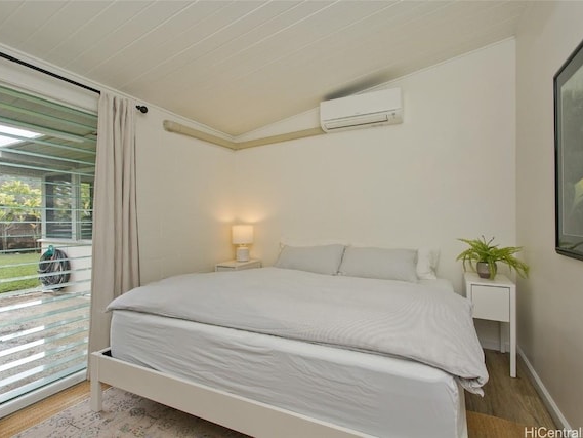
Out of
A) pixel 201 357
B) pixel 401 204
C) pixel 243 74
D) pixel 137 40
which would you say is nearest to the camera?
pixel 201 357

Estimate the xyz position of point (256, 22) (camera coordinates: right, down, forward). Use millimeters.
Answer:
(-226, -1264, 2027)

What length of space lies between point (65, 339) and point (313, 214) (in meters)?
2.45

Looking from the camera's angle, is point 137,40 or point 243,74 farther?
point 243,74

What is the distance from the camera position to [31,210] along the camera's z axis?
77.8 inches

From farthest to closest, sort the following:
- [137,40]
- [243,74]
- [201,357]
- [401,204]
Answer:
[401,204] → [243,74] → [137,40] → [201,357]

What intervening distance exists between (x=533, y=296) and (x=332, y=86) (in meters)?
2.38

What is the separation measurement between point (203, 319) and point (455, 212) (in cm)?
237

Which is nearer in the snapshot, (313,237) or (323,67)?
(323,67)

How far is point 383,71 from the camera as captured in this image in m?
2.95

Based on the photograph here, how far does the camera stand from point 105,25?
6.00 ft

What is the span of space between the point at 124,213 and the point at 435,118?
2847 mm

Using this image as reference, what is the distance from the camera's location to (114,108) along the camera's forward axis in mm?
2451

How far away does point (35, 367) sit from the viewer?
6.71 ft

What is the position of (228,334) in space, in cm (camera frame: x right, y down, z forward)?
(-31, 57, 153)

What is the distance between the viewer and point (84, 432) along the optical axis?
1.65m

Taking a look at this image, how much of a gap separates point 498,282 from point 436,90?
1768 mm

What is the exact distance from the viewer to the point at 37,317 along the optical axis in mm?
1960

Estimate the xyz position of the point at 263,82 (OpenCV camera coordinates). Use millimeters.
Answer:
(-248, -1209, 2802)

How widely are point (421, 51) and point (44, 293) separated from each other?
11.2ft

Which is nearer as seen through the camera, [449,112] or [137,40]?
[137,40]

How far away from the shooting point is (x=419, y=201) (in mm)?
3024

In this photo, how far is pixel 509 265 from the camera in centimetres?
249
